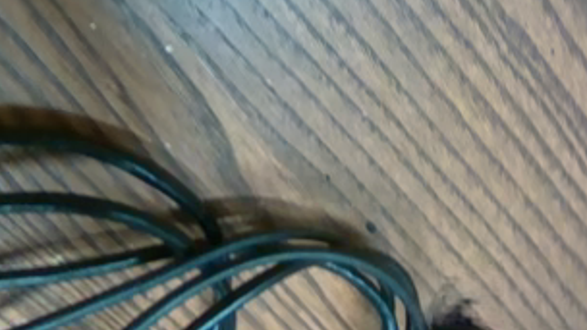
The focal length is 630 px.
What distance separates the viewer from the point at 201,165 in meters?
0.17

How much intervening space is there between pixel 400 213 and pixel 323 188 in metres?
0.03

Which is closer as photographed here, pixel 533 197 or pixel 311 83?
pixel 311 83

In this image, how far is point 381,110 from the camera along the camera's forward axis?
187mm

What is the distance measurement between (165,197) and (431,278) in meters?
0.10

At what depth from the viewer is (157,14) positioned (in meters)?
0.15

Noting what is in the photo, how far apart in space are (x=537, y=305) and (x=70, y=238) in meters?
0.18

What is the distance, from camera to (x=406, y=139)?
19.5 centimetres

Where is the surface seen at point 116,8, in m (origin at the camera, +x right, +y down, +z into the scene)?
(-0.042, -0.037, 0.142)

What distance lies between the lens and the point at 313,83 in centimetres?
17.3

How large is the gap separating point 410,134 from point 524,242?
72 mm

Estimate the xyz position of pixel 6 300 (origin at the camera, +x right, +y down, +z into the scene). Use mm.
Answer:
(-78, 37, 164)

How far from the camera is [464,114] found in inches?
7.87

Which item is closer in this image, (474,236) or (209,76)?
(209,76)

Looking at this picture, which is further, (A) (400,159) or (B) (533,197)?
(B) (533,197)

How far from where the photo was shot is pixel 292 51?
0.545ft

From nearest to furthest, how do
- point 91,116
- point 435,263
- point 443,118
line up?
point 91,116, point 443,118, point 435,263

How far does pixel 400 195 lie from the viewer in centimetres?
20.4

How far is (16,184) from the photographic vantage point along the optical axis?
0.496ft

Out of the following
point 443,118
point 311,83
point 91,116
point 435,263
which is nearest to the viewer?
point 91,116

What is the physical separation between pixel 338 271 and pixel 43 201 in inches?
3.71

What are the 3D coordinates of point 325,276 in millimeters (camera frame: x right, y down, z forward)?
(9, 35, 207)

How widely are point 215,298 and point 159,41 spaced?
3.19 inches
